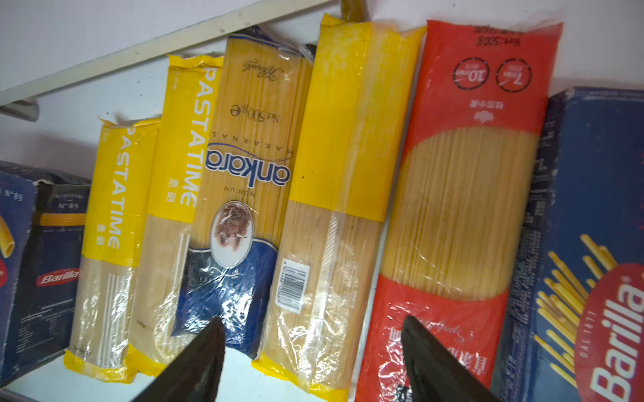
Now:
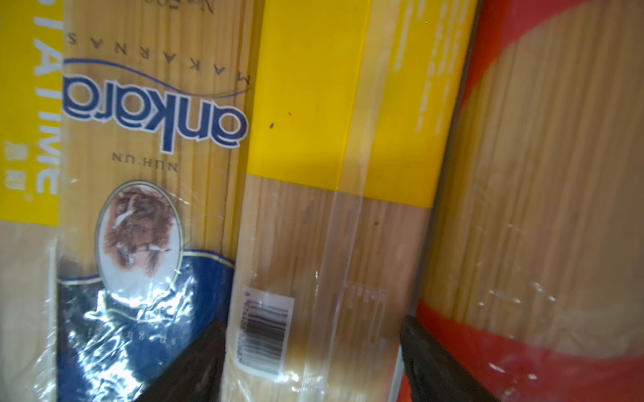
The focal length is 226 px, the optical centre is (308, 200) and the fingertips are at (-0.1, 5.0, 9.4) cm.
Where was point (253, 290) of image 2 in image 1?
[288, 260]
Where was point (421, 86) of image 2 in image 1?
[373, 162]
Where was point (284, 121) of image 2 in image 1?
[309, 175]
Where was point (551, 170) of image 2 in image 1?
[433, 205]
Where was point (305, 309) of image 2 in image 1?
[315, 272]
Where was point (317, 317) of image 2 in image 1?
[321, 277]
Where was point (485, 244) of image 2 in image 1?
[405, 241]
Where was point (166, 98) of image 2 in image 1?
[252, 161]
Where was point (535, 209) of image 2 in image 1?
[427, 224]
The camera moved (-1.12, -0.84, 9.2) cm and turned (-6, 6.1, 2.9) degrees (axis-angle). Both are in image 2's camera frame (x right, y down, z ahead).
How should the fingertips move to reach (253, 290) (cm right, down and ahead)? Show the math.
Same point in image 1: (288, 260)
Lens distortion: small
With the camera's turn undone = (288, 260) rotated by (6, -6.1, -2.9) degrees = (267, 237)
Shift in y = 237 - 290 = -53 px
Pixels from centre = 237 - 200 = 37 px
Depth = (focal length × move down - pixels from centre × move ahead) / shift = (226 × (-0.84) - 37 × 9.2) / (-53) = (-189.84 - 340.4) / (-53) = -530.24 / (-53) = 10.0 cm
Right of the camera ≈ -2.4 cm
Down from the camera ≈ 3.8 cm
Offset = (right, down, depth) - fingertips = (-2.4, 3.8, 10.0) - (-0.1, 5.0, 9.4) = (-2.3, -1.2, 0.6) cm
Between the fingers? maybe
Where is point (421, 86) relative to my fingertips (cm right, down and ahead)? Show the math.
Same point in image 1: (373, 162)
Lens distortion: small
With the camera's turn undone = (373, 162) rotated by (6, -6.1, -2.9) degrees = (346, 136)
Shift in x = 346 - 421 = -75 px
Pixels from centre = 346 - 308 = 38 px
Depth = (focal length × move right - pixels from centre × move ahead) / shift = (226 × (-1.12) - 38 × 9.2) / (-75) = (-253.12 - 349.6) / (-75) = -602.72 / (-75) = 8.0 cm
Right of the camera ≈ 4.0 cm
Down from the camera ≈ -3.8 cm
Offset = (right, down, depth) - fingertips = (4.0, -3.8, 8.0) - (-0.1, 5.0, 9.4) = (4.1, -8.8, -1.4) cm
Between the fingers? no
